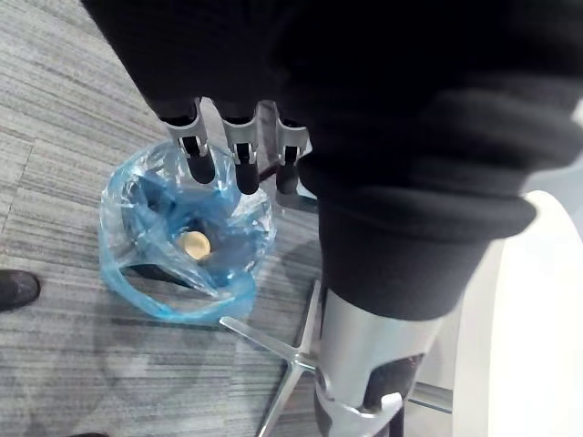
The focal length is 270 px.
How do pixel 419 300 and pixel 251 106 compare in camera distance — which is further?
pixel 251 106

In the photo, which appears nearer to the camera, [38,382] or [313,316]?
[38,382]

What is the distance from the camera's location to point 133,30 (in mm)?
59

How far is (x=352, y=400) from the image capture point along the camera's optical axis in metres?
0.088

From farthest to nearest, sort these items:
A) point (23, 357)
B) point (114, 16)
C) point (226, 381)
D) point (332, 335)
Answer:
1. point (226, 381)
2. point (23, 357)
3. point (332, 335)
4. point (114, 16)

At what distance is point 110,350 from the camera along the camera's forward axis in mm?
500

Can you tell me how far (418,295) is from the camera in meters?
0.068

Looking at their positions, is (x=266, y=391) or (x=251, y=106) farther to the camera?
(x=266, y=391)

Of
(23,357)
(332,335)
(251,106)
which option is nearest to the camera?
(332,335)

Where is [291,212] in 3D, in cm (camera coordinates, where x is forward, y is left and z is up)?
(78.9, 2.2, 4.1)

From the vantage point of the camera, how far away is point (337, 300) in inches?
3.10

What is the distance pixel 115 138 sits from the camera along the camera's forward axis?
55.1 centimetres

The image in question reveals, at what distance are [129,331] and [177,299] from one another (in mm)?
97

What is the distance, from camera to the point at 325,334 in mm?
89

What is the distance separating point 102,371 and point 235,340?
252 mm

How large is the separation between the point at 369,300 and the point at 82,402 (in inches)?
24.46

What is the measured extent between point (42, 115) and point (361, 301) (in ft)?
2.200

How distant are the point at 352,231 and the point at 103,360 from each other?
60.6 centimetres

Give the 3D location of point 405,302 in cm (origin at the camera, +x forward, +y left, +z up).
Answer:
(6.9, -2.7, -1.9)

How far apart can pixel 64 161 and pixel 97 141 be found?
0.067 m

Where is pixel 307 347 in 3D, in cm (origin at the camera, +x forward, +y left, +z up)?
(70.7, -2.2, -30.9)

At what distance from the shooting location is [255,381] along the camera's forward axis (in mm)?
658

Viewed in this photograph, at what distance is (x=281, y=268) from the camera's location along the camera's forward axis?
0.742m
